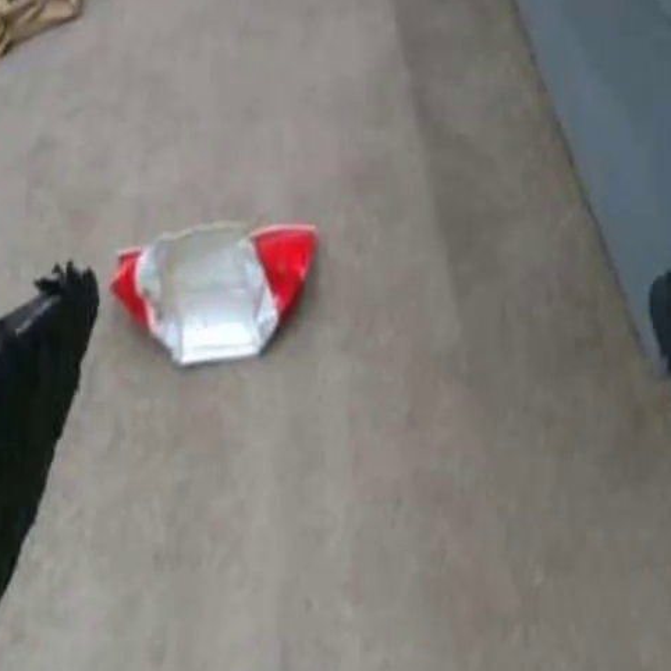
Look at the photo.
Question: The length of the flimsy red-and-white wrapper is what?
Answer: Measured along its longest side, the flimsy red-and-white wrapper is about 13.5 centimeters.

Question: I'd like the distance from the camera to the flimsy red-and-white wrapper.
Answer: The flimsy red-and-white wrapper appears at a camera distance of 49.6 centimeters.

